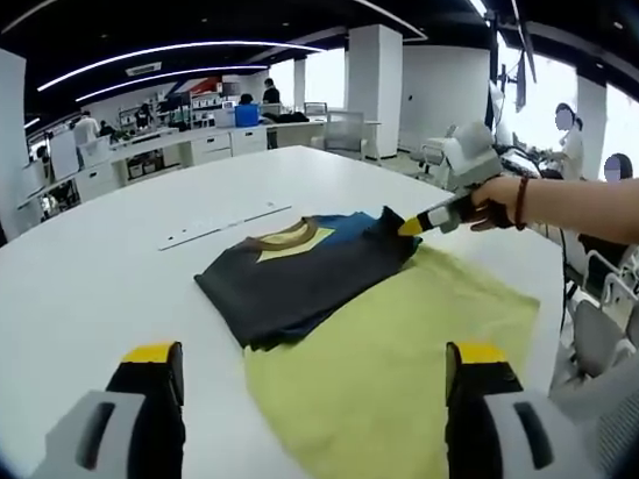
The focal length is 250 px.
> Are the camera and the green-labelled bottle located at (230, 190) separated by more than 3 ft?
The camera can't see the green-labelled bottle from here.
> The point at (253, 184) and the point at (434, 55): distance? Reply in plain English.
Around 17.2 ft.
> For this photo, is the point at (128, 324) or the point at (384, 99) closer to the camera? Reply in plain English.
The point at (128, 324), I think.
